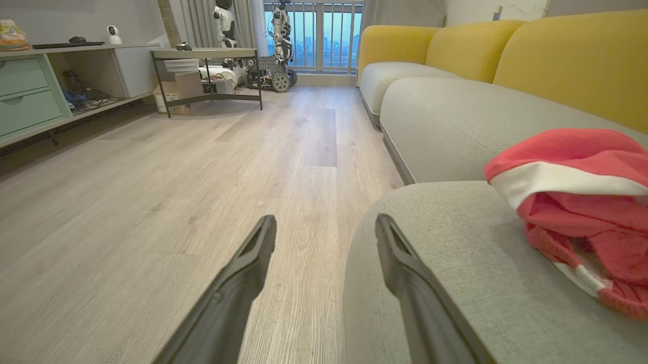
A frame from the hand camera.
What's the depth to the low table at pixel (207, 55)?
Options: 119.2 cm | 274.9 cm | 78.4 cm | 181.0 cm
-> 181.0 cm
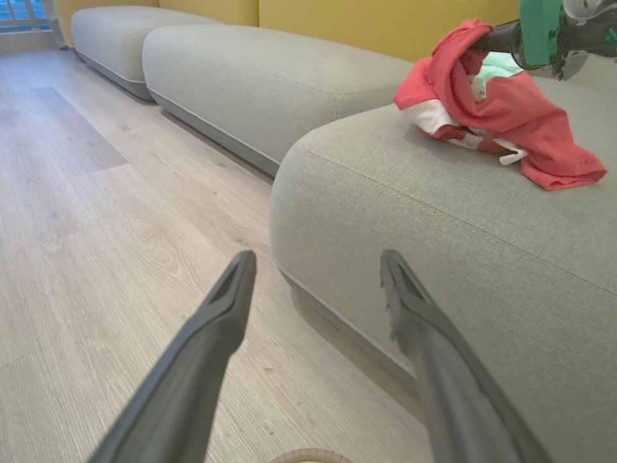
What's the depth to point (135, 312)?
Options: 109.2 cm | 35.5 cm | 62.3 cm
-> 62.3 cm
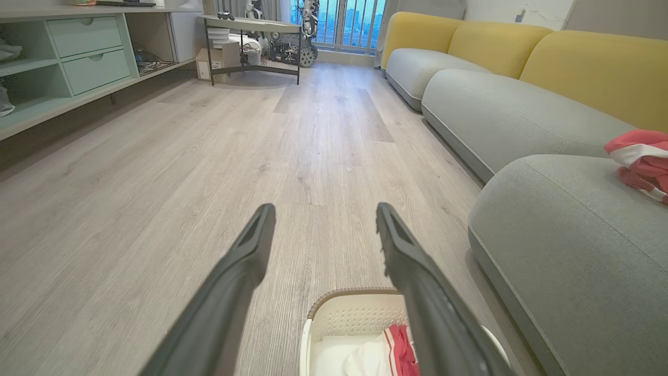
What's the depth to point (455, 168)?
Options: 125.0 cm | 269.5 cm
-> 125.0 cm
